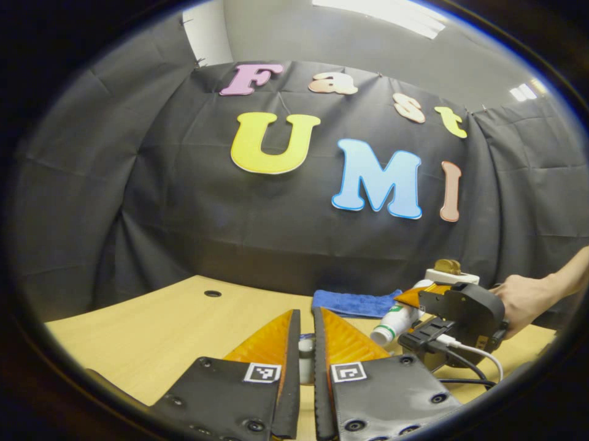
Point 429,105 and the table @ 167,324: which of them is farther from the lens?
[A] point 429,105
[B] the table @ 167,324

[A]

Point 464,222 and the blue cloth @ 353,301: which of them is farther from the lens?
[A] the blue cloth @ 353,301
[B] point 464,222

[B]

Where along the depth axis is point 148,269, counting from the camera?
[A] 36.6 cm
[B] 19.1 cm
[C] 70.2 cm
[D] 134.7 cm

[C]

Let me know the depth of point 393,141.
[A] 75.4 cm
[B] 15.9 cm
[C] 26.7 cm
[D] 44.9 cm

[A]

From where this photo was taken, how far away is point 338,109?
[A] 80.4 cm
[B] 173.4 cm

[A]

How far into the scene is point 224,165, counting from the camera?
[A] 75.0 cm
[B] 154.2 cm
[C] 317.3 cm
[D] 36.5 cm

[A]

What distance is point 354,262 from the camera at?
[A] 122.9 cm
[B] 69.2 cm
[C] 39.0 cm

[B]

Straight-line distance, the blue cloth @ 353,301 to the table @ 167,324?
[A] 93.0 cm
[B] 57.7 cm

[B]

